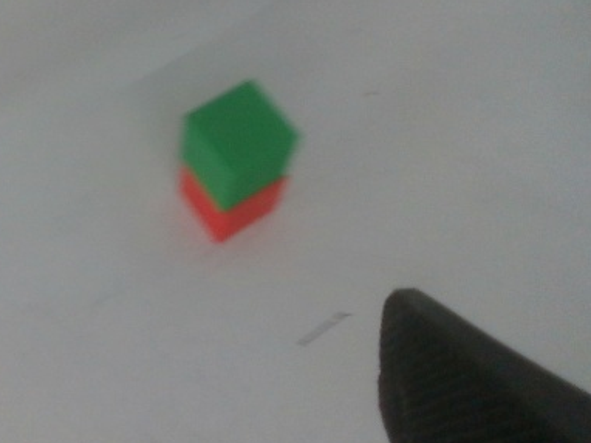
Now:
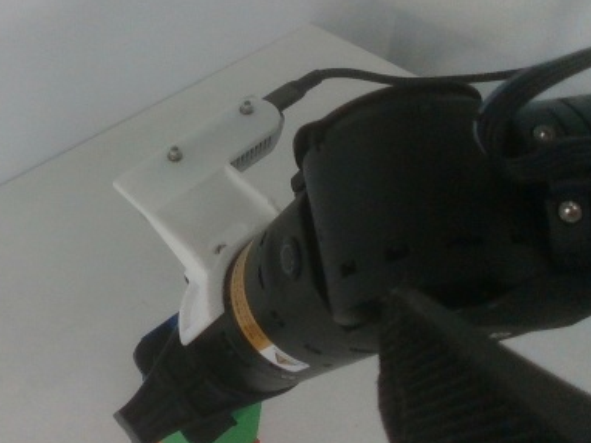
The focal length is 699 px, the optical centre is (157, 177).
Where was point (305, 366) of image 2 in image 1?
moved
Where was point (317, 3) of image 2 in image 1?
out of view
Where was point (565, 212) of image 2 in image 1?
moved
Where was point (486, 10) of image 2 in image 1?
out of view
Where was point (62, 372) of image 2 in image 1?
[84, 90]
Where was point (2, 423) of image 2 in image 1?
[22, 135]
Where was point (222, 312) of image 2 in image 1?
moved
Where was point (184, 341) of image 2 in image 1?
moved
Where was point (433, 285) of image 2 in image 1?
moved
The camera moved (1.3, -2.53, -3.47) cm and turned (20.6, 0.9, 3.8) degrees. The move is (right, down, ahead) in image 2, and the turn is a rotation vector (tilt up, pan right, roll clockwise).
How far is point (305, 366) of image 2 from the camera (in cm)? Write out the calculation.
Match in image 1: it moved, so can't triangulate
Estimated depth ≈ 23.9 cm
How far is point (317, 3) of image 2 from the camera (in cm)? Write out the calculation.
Match in image 1: out of view, so can't triangulate
Estimated depth ≈ 90.9 cm
